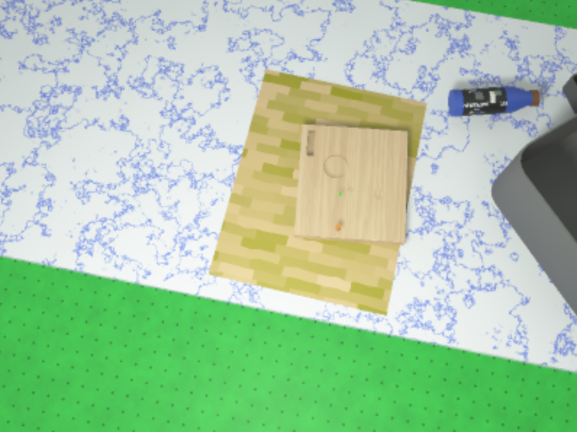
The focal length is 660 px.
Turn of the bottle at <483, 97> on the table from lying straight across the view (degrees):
4
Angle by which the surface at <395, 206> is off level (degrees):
0
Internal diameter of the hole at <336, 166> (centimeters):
4.4
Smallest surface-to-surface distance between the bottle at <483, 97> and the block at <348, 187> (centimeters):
8.8
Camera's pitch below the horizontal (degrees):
74
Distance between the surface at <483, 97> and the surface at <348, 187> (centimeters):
28.8
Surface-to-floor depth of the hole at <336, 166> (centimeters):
0.9
